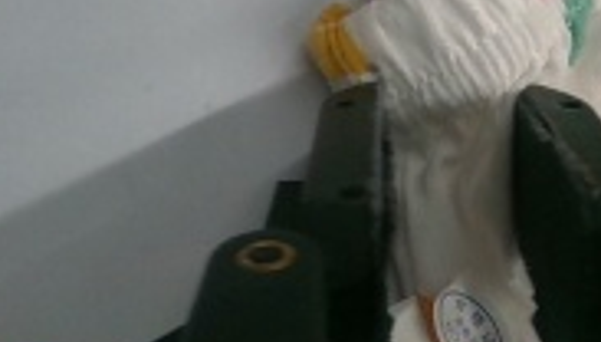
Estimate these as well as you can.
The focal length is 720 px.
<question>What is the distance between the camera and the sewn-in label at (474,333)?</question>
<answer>8.5 cm</answer>
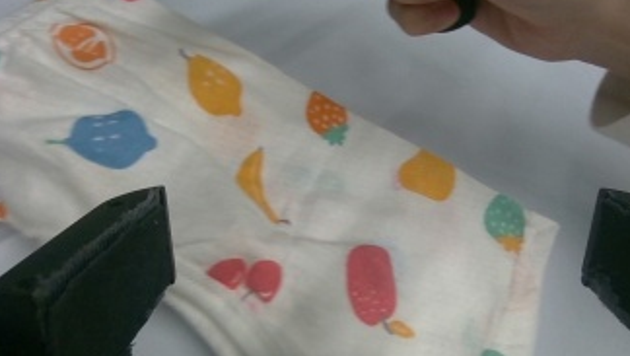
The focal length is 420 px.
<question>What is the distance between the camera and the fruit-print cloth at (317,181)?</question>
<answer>21.1 cm</answer>
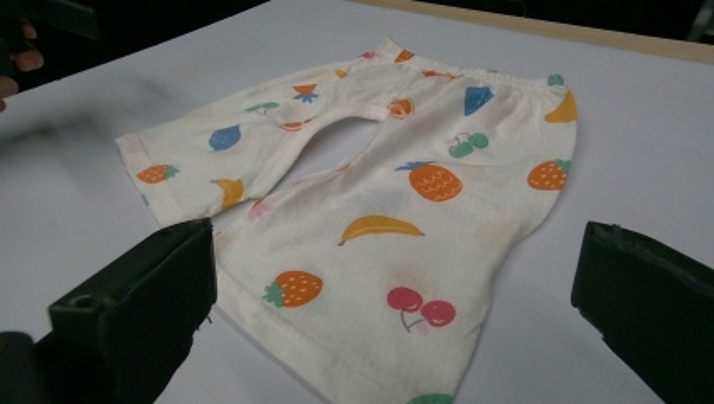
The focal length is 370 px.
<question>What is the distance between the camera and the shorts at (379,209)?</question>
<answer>21.9 cm</answer>
